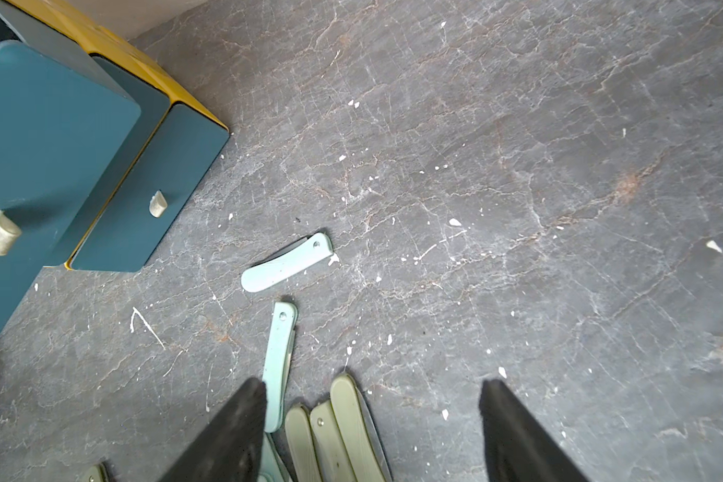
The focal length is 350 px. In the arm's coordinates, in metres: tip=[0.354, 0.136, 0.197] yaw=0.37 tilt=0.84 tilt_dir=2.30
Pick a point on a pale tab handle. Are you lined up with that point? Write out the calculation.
Pale tab handle: pixel (0, 235)
Spot straight below the gripper: (470, 344)
Error right in the image ≈ -0.209 m
Error up in the image ≈ 0.053 m
Image right, in the arm's axes = (cos(yaw), sin(yaw)) = (cos(0.37), sin(0.37)) = (0.932, 0.362)
Image up, in the arm's axes = (-sin(yaw), cos(yaw)) = (-0.362, 0.932)
Move = error right * image right + error up * image up = -0.209 * (0.932, 0.362) + 0.053 * (-0.362, 0.932) = (-0.214, -0.026) m
New position = tip + move = (0.354, 0.136) + (-0.214, -0.026) = (0.140, 0.110) m
Distance to move = sqrt((-0.214)^2 + (-0.026)^2) = 0.216 m
Lined up (within 0.02 m)? 0.216 >= 0.02, so no
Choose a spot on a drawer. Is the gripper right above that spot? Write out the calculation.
Drawer: pixel (188, 141)
Spot straight below the gripper: (470, 344)
Error right in the image ≈ -0.261 m
Error up in the image ≈ 0.173 m
Image right, in the arm's axes = (cos(yaw), sin(yaw)) = (cos(0.37), sin(0.37)) = (0.932, 0.362)
Image up, in the arm's axes = (-sin(yaw), cos(yaw)) = (-0.362, 0.932)
Move = error right * image right + error up * image up = -0.261 * (0.932, 0.362) + 0.173 * (-0.362, 0.932) = (-0.306, 0.067) m
New position = tip + move = (0.354, 0.136) + (-0.306, 0.067) = (0.048, 0.203) m
Distance to move = sqrt((-0.306)^2 + 0.067^2) = 0.313 m
Lined up (within 0.02 m)? 0.313 >= 0.02, so no
